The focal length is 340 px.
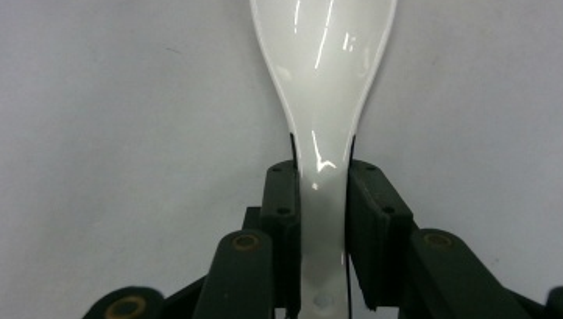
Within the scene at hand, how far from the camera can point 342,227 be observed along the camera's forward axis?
8.8 centimetres

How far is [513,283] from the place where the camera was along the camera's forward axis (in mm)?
113

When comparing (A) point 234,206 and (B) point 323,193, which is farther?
(A) point 234,206

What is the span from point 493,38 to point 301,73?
0.07m

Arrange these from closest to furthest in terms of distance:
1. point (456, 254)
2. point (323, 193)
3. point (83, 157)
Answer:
point (456, 254)
point (323, 193)
point (83, 157)

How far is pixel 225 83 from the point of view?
0.369ft

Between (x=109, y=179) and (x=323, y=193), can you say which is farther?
(x=109, y=179)

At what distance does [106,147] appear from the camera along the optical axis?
0.366 ft

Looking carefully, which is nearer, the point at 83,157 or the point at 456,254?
the point at 456,254

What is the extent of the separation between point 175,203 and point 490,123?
11.0 centimetres

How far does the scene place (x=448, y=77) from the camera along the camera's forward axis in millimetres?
113

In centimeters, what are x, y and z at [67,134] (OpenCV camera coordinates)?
(-6.9, -0.8, 11.1)

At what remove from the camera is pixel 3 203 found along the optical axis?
0.363 feet

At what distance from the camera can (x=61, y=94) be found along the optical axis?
0.11m

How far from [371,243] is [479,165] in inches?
2.63

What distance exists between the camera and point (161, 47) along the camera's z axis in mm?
112

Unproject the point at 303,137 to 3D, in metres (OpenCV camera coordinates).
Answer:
(0.006, -0.006, 0.088)

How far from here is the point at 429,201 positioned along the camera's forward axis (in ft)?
0.37

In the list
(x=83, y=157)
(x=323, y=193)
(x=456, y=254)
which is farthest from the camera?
(x=83, y=157)

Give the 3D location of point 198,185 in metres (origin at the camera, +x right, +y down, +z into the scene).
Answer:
(-0.027, 0.009, 0.112)

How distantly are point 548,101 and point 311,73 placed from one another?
89mm

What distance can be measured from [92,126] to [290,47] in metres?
0.07

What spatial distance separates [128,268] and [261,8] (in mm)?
91
